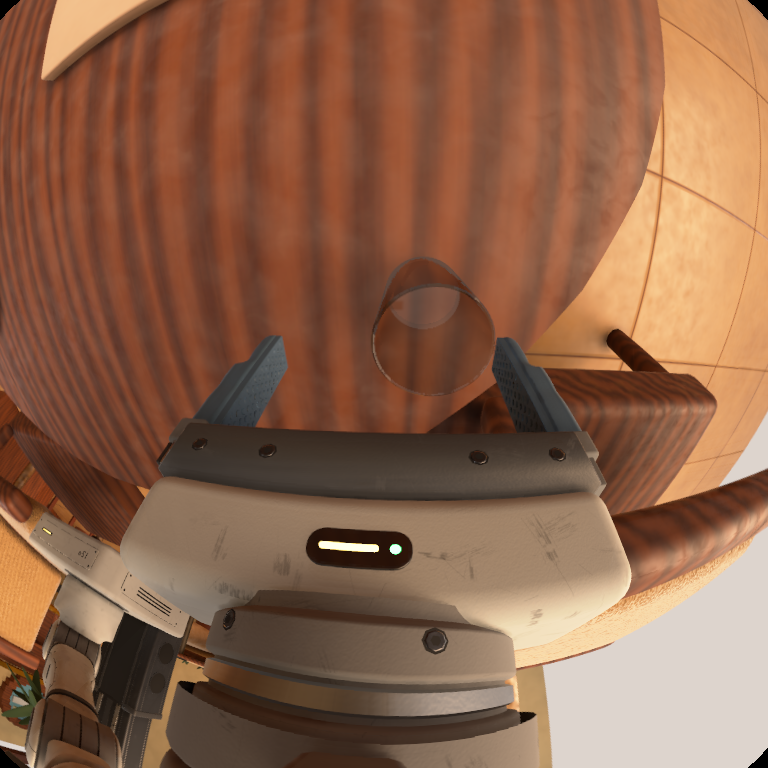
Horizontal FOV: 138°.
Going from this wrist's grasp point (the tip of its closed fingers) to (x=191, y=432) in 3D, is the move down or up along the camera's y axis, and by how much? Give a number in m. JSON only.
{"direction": "down", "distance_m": 0.030}

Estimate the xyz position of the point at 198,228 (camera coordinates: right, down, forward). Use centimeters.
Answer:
(-16.8, -14.1, 23.1)

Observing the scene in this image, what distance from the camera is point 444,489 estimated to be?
63 millimetres

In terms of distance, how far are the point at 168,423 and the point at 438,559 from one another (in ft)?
1.451

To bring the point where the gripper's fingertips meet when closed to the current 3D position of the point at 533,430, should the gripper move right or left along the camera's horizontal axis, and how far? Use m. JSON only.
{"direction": "right", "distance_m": 0.052}

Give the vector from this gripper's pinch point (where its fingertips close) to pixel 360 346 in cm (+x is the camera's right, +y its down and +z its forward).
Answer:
(-2.4, -1.8, 13.0)

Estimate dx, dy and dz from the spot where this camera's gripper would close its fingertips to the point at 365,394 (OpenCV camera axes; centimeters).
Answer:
(-2.1, 2.7, 16.0)

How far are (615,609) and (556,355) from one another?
2.431 ft

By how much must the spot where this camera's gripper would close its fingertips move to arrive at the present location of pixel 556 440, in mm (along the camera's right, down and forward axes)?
(42, 31, -90)

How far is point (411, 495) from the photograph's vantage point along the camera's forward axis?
63 millimetres

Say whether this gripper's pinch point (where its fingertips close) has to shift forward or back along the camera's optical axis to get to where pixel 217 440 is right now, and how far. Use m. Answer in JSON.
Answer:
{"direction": "back", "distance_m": 0.087}

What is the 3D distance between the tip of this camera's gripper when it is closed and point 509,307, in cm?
15.7

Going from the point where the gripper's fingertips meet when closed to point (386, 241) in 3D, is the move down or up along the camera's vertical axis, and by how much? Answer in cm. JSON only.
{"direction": "up", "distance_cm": 9.8}

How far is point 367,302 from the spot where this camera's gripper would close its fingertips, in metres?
0.120

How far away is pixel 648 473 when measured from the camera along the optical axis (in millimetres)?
537

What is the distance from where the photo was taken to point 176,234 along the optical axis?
0.765ft

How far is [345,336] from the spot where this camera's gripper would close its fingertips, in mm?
133

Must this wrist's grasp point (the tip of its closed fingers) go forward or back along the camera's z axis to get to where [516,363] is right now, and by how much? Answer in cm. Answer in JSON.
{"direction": "back", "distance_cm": 3.1}

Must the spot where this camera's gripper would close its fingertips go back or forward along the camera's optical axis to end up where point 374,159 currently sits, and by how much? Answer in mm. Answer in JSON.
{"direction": "forward", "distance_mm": 39}

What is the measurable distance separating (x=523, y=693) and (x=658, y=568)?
17.732 ft
